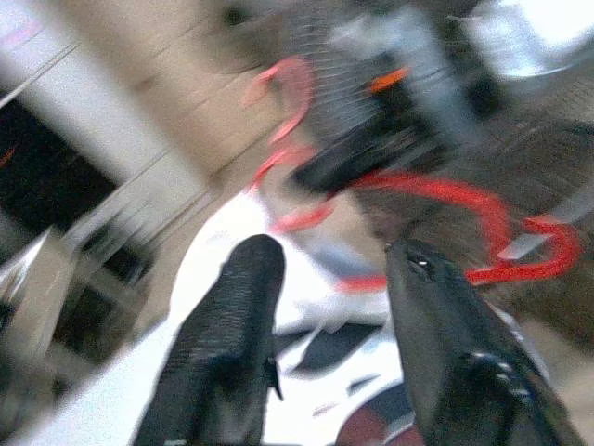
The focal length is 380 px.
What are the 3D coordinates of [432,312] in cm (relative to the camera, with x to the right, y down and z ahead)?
(2.5, 1.6, 6.8)

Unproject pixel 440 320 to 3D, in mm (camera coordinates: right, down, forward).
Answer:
(26, 17, 66)

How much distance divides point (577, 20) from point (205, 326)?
0.207 metres

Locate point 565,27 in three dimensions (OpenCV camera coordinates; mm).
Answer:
(123, -90, 168)

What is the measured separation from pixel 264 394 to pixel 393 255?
0.045 metres

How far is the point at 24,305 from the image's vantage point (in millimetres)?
959

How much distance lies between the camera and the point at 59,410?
0.525m

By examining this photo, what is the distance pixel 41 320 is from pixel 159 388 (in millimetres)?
1146

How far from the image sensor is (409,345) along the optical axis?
76mm

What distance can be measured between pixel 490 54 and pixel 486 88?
1.7 cm

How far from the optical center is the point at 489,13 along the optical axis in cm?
17.7

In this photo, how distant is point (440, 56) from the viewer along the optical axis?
177 mm

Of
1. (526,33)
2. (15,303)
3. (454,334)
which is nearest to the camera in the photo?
(454,334)

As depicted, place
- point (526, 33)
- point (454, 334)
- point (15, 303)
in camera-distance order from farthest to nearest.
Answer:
point (15, 303), point (526, 33), point (454, 334)

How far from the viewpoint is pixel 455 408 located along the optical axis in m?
0.064

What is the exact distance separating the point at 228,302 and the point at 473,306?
44 mm

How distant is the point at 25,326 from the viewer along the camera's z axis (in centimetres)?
94.0

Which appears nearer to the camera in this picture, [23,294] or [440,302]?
[440,302]

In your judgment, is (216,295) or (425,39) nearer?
(216,295)

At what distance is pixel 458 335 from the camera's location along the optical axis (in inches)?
2.43

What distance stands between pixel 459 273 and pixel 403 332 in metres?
0.017

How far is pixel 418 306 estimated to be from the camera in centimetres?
7.4

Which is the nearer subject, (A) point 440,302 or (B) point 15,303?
(A) point 440,302
